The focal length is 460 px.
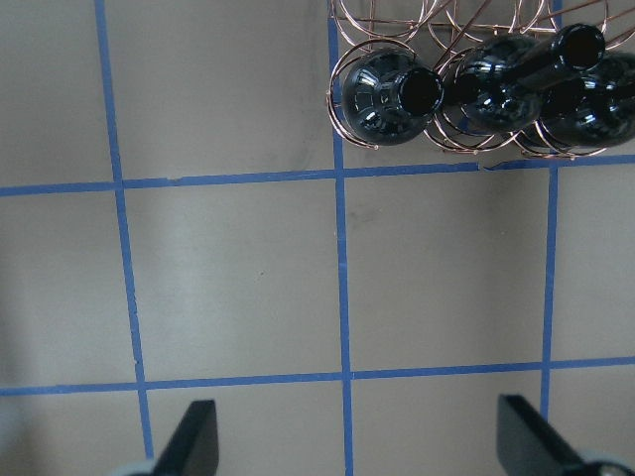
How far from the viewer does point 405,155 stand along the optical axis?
50.3cm

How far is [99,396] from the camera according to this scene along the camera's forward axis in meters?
0.551

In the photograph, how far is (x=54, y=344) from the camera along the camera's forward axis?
540 millimetres

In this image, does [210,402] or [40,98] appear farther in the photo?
[210,402]

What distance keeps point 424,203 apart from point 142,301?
0.340m

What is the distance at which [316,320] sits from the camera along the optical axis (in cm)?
53.7

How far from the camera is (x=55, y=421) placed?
1.826 ft

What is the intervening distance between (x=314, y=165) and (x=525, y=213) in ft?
0.796

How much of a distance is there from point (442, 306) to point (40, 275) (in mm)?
464

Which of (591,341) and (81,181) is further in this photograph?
(591,341)

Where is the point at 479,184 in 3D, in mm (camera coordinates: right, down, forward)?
(178, -61, 510)

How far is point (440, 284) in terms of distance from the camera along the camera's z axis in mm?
530

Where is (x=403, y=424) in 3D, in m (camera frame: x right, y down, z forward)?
(0.103, 0.225, 0.561)

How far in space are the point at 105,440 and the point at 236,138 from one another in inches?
15.75

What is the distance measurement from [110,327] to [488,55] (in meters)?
0.481

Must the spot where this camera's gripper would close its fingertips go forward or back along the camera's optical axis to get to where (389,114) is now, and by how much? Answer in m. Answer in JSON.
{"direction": "forward", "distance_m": 0.166}

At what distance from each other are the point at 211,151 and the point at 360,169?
16.4 centimetres

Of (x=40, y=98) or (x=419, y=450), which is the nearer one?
(x=40, y=98)

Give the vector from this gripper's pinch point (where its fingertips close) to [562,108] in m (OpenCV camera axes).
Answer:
(0.178, -0.161, 0.199)

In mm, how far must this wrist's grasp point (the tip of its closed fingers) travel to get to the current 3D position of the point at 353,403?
420

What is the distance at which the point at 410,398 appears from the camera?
1.820 ft

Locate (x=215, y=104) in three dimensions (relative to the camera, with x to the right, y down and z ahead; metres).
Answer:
(-0.111, -0.146, 0.494)

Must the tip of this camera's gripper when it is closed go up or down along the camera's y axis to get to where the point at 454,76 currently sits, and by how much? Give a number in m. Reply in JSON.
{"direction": "up", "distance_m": 0.187}

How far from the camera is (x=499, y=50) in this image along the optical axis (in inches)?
13.16

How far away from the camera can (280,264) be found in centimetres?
52.5
